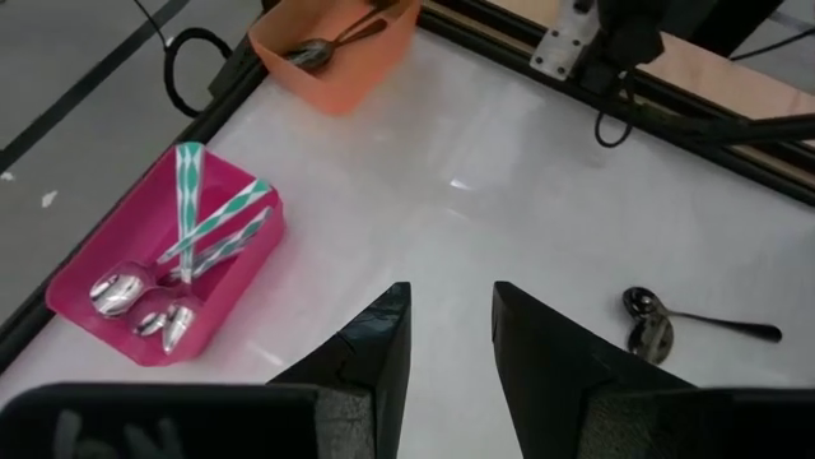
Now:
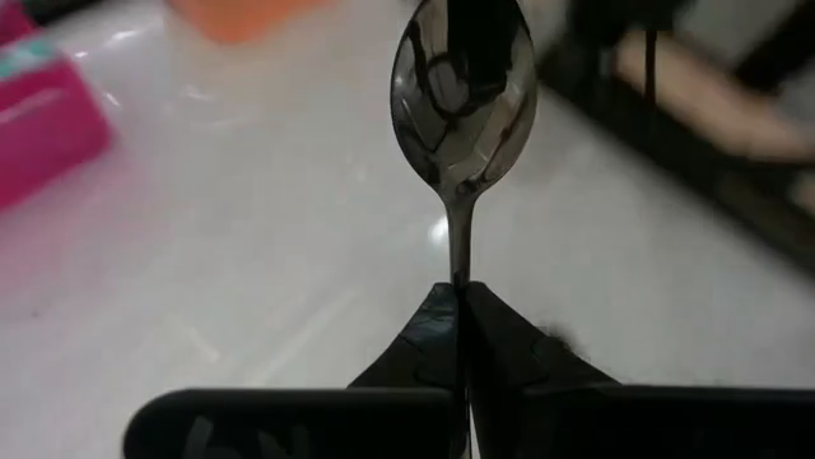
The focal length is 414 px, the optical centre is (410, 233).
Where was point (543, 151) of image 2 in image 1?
[592, 155]
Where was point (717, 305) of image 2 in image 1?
[744, 242]
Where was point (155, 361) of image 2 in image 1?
hidden
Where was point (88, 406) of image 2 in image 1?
hidden
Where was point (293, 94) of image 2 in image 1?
[398, 157]
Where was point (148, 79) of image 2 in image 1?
[289, 173]
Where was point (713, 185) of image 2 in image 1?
[724, 151]
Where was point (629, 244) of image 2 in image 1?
[672, 212]
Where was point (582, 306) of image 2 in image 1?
[651, 266]
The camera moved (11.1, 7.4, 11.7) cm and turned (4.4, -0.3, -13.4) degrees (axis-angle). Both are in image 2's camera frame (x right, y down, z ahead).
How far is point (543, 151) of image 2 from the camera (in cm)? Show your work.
In image 1: (592, 155)
Lens distortion: small
Corrected for the turn = (592, 155) rotated by (-4.4, 0.3, 13.4) degrees = (603, 231)
Shift in y = 231 - 151 = 80 px
Pixels from centre = 231 - 233 = -2 px
Depth = (focal length * move down - pixels from centre * move ahead) / shift = (414 * 7.4 - (-2) * 11.7) / 80 = (3063.6 - (-23.4)) / 80 = 3087 / 80 = 38.6 cm
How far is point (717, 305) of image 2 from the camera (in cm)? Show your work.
In image 1: (744, 242)
Lens distortion: small
Corrected for the turn = (744, 242) rotated by (-4.4, 0.3, 13.4) degrees = (736, 353)
Shift in y = 353 - 305 = 48 px
Pixels from centre = 353 - 233 = 120 px
Depth = (focal length * move down - pixels from centre * move ahead) / shift = (414 * 7.4 - 120 * 11.7) / 48 = (3063.6 - 1404) / 48 = 1659.6 / 48 = 34.6 cm
